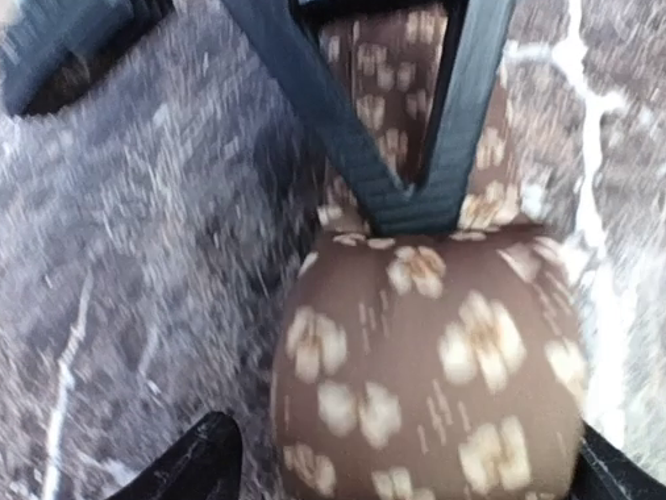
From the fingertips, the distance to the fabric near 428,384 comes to 3 centimetres.
